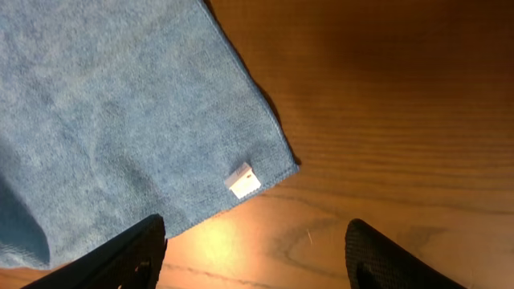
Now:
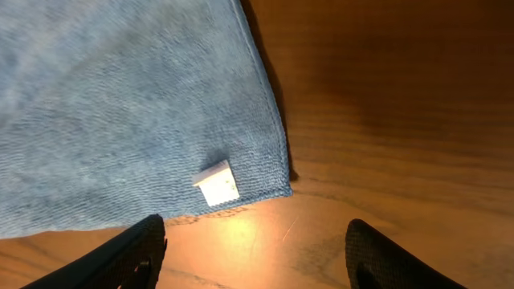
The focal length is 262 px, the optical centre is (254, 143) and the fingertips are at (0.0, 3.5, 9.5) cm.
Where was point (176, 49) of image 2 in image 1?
[190, 87]
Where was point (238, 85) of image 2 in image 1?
[240, 101]
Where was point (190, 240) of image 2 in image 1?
[186, 239]
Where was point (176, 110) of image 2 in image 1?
[196, 131]
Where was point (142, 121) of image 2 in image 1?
[174, 144]
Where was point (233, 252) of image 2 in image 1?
[218, 245]
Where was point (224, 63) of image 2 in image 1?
[226, 88]
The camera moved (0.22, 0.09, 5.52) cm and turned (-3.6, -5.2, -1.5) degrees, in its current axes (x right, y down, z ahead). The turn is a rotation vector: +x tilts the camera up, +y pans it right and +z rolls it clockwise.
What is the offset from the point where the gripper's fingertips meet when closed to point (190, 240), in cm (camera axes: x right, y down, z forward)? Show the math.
Same point in image 1: (186, 239)
Lens distortion: small
Without the rotation = (186, 239) rotated by (3.6, 5.2, 1.5) degrees = (210, 218)
Shift in y = 218 - 240 = -22 px
Pixels from centre = 218 - 143 = 75 px
Depth = (focal length · move down - pixels from centre · move ahead) / shift = (262 · 0.09 - 75 · 5.52) / (-22) = (23.58 - 414) / (-22) = -390.42 / (-22) = 17.7 cm
Right of the camera = (x - centre x) · depth / focal length = (190 - 254) · 17.7 / 262 = -4.3 cm
Down from the camera = (y - centre y) · depth / focal length = (240 - 143) · 17.7 / 262 = 6.6 cm
Offset = (right, down, depth) - fingertips = (-4.3, 6.6, 17.7) - (0.0, 3.5, 9.5) = (-4.3, 3.1, 8.2) cm
Would closing now pinch that exact spot? no
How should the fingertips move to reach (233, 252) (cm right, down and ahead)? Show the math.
Same point in image 1: (218, 245)
Lens distortion: small
Without the rotation = (218, 245) rotated by (3.6, 5.2, 1.5) degrees = (240, 225)
Shift in y = 225 - 252 = -27 px
Pixels from centre = 225 - 143 = 82 px
Depth = (focal length · move down - pixels from centre · move ahead) / shift = (262 · 0.09 - 82 · 5.52) / (-27) = (23.58 - 452.64) / (-27) = -429.06 / (-27) = 15.9 cm
Right of the camera = (x - centre x) · depth / focal length = (233 - 254) · 15.9 / 262 = -1.3 cm
Down from the camera = (y - centre y) · depth / focal length = (252 - 143) · 15.9 / 262 = 6.6 cm
Offset = (right, down, depth) - fingertips = (-1.3, 6.6, 15.9) - (0.0, 3.5, 9.5) = (-1.3, 3.1, 6.4) cm
Would closing now pinch that exact spot? no
